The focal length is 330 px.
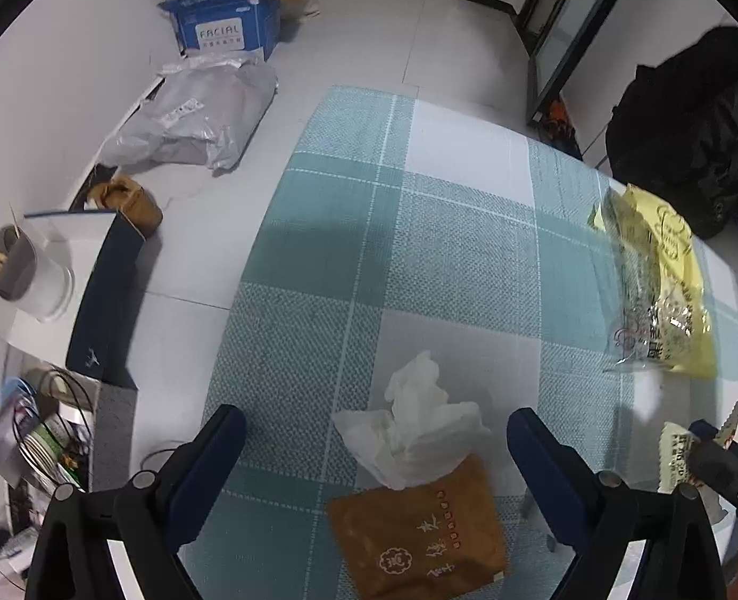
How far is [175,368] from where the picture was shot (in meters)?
0.497

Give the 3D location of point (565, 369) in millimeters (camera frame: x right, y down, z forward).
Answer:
(91, 31, 129)

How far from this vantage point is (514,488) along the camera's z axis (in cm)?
11.0

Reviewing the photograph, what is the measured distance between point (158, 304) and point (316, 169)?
0.539 m

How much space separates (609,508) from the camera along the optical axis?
0.049m

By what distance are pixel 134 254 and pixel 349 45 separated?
0.988 metres

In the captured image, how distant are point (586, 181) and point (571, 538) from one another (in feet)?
0.665

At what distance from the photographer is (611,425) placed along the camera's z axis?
0.123m

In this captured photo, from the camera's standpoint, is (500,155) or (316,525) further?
(500,155)

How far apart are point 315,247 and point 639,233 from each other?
0.178 m

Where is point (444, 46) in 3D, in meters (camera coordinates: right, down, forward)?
(0.282, -0.987, 0.964)

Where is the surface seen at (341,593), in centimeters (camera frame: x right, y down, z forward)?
(-1.1, 11.3, 8.9)

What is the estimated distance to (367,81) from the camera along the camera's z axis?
2.659ft

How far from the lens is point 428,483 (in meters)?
0.106

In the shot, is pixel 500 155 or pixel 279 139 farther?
pixel 279 139

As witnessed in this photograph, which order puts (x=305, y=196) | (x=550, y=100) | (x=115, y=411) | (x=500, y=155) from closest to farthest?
(x=305, y=196), (x=500, y=155), (x=115, y=411), (x=550, y=100)

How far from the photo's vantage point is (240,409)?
0.110m

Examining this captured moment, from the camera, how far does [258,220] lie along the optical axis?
60.9cm

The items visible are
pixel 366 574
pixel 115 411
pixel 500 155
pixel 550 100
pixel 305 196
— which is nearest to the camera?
pixel 366 574

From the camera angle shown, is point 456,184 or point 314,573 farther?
point 456,184

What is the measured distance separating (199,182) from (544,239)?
2.322 ft

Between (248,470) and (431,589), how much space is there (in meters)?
0.087

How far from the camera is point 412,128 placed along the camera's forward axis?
0.164 metres
